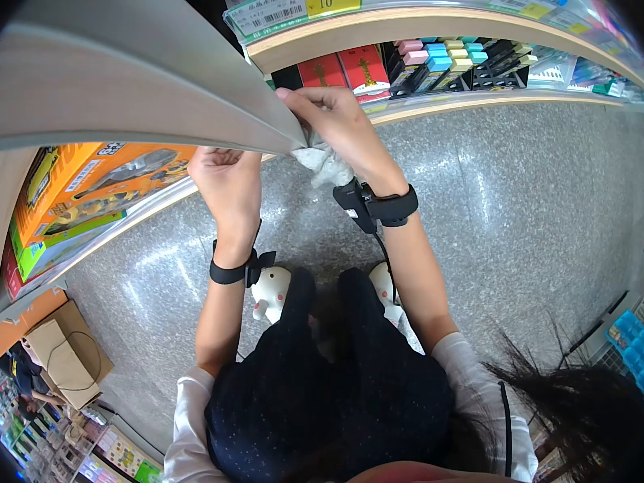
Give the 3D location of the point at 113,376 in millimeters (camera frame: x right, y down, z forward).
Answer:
(-1045, 691, 760)

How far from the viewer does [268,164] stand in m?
0.478

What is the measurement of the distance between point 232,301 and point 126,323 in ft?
2.376

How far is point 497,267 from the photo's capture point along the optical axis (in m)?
0.514

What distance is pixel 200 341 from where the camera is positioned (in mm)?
278

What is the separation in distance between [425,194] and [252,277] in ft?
1.260

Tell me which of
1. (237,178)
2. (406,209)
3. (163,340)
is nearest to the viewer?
(237,178)

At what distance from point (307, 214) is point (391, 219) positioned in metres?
0.283

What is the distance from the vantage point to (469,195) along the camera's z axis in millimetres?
468

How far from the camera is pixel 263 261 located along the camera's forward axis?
11.02 inches

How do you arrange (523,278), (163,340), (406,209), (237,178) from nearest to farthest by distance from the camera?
(237,178)
(406,209)
(523,278)
(163,340)

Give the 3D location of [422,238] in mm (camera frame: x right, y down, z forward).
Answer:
(115, -3, 264)

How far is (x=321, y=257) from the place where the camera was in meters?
0.530

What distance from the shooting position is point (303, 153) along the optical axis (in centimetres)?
24.1

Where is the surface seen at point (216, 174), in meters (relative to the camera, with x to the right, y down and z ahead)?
(-0.092, -0.059, 0.196)

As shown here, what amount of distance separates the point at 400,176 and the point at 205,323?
28.0cm

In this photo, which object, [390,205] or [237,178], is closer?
[237,178]

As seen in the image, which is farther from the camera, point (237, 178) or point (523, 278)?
point (523, 278)

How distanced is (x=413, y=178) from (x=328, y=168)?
0.282 meters

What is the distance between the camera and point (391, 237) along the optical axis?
278mm

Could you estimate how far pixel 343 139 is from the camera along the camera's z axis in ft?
0.682

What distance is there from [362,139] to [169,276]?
0.604 meters

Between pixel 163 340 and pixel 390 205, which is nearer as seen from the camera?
pixel 390 205
